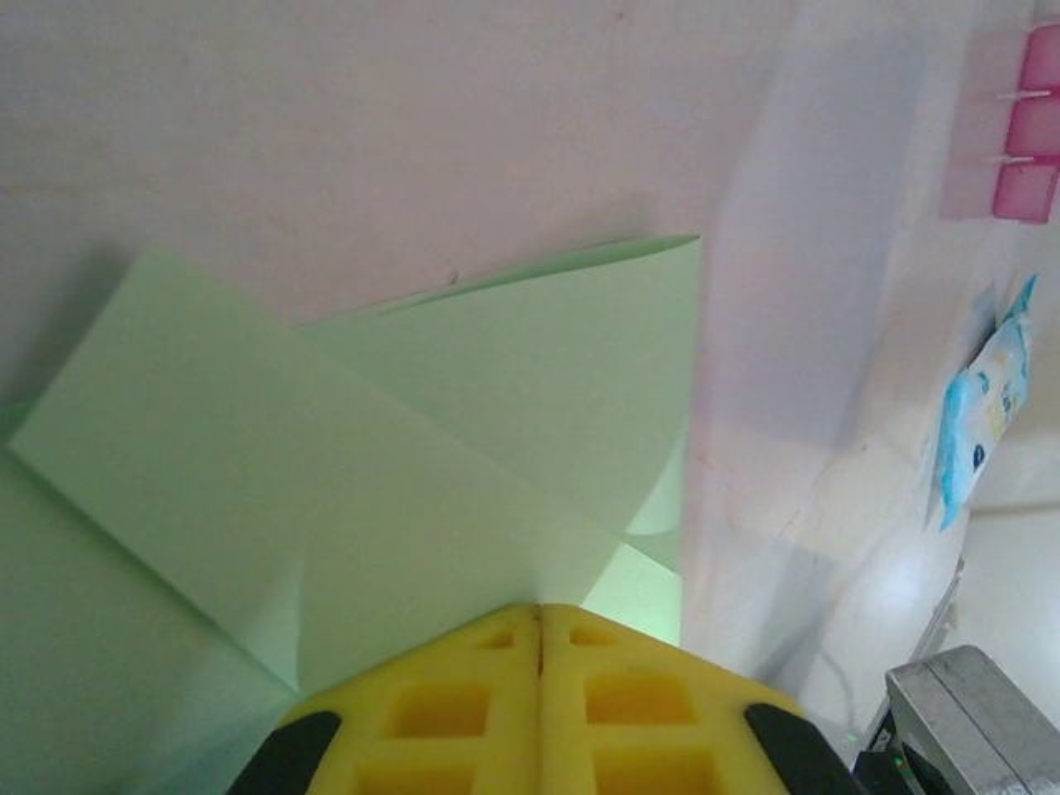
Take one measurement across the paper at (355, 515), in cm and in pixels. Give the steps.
True size ≈ 2.9 cm
Endpoints: (263, 663), (419, 414)
Size in the image = √((419 - 263)² + (663 - 414)²) = 294 px
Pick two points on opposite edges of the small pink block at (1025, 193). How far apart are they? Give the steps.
True size ≈ 2.6 cm
Endpoints: (1020, 220), (1031, 163)
Size in the image = √((1031 - 1020)² + (220 - 163)²) = 58 px
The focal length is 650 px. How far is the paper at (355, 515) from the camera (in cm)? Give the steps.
Distance = focal length · true size / size in the image = 650 · 2.9 / 294 = 6.4 cm
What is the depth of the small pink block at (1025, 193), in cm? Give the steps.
Distance = focal length · true size / size in the image = 650 · 2.6 / 58 = 29.1 cm
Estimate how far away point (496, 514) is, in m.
0.08
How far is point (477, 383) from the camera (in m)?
0.07
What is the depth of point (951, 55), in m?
0.20
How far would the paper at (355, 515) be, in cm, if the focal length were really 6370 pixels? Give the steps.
Distance = focal length · true size / size in the image = 6370 · 2.9 / 294 = 62.8 cm
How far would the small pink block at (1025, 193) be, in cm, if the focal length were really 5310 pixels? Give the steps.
Distance = focal length · true size / size in the image = 5310 · 2.6 / 58 = 238.0 cm
